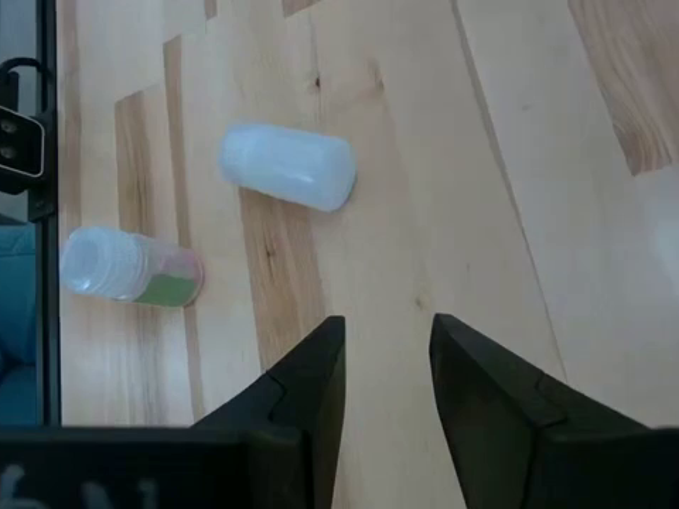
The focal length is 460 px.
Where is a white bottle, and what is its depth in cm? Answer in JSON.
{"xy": [294, 164], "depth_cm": 20.4}
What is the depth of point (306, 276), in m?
0.224
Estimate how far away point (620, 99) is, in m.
0.184
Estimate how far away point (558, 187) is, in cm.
18.7
